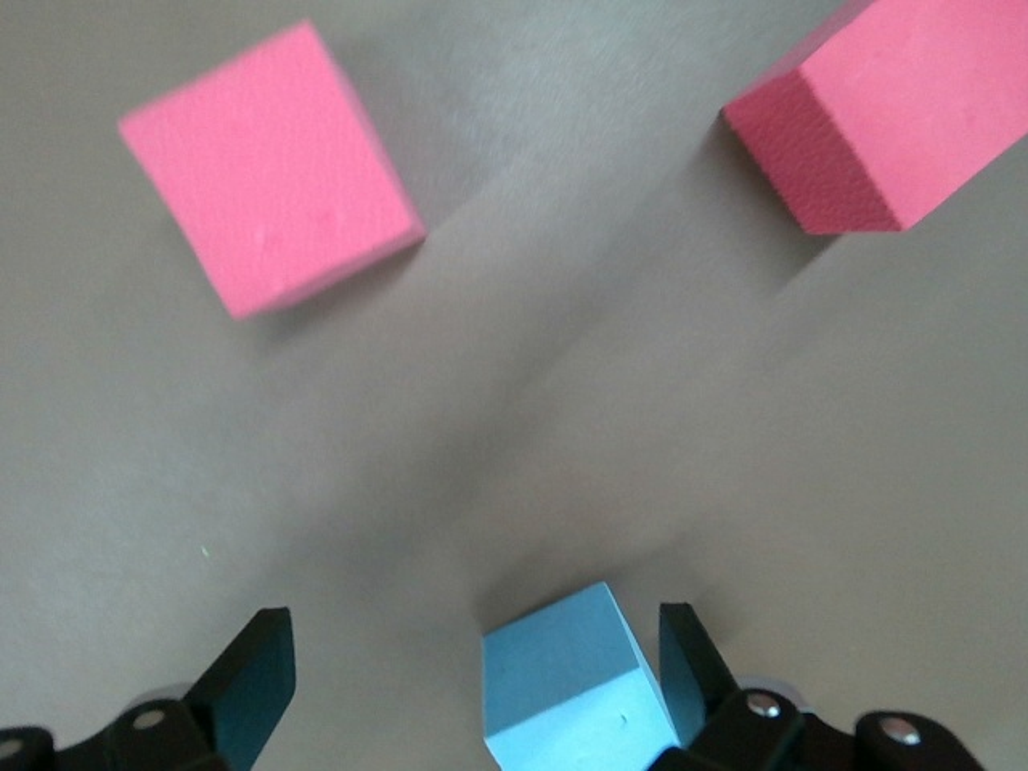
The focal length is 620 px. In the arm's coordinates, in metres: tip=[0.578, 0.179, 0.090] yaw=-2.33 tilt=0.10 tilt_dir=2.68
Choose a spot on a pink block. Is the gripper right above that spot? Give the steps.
Pink block: pixel (262, 153)
Going straight down, the gripper lands at: (482, 483)
Gap right in the image ≈ -0.056 m
Gap up in the image ≈ 0.120 m
Image right, in the arm's axes = (cos(yaw), sin(yaw)) = (cos(-2.33), sin(-2.33)) = (-0.688, -0.725)
Image up, in the arm's axes = (-sin(yaw), cos(yaw)) = (0.725, -0.688)
Move = gap right × image right + gap up × image up = -0.056 × (-0.688, -0.725) + 0.120 × (0.725, -0.688) = (0.126, -0.042) m
Goal = tip + move = (0.578, 0.179) + (0.126, -0.042) = (0.704, 0.137) m
Length of the move = √(0.126² + (-0.042)²) = 0.133 m
Lined up (within 0.02 m)? 0.133 ≥ 0.02, so no
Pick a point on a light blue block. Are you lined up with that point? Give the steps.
Light blue block: pixel (572, 699)
Going straight down, the gripper lands at: (482, 483)
Gap right in the image ≈ 0.031 m
Gap up in the image ≈ -0.062 m
Image right, in the arm's axes = (cos(yaw), sin(yaw)) = (cos(-2.33), sin(-2.33)) = (-0.688, -0.725)
Image up, in the arm's axes = (-sin(yaw), cos(yaw)) = (0.725, -0.688)
Move = gap right × image right + gap up × image up = 0.031 × (-0.688, -0.725) + (-0.062) × (0.725, -0.688) = (-0.066, 0.020) m
Goal = tip + move = (0.578, 0.179) + (-0.066, 0.020) = (0.512, 0.199) m
Length of the move = √((-0.066)² + 0.020²) = 0.069 m
Lined up (within 0.02 m)? 0.069 ≥ 0.02, so no
